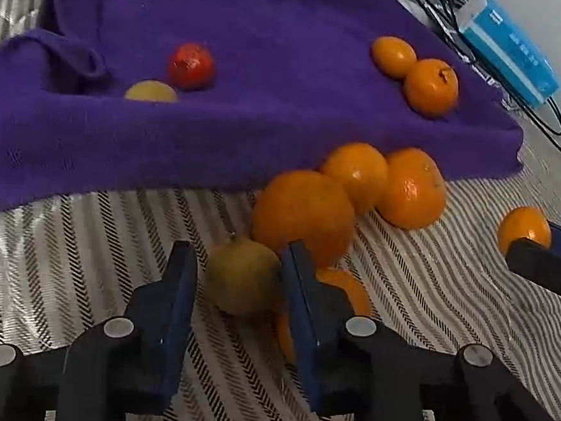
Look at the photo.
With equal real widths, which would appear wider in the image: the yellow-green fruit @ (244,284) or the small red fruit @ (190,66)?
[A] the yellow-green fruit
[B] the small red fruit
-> [A]
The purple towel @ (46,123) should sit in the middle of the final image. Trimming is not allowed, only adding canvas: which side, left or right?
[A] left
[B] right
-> [A]
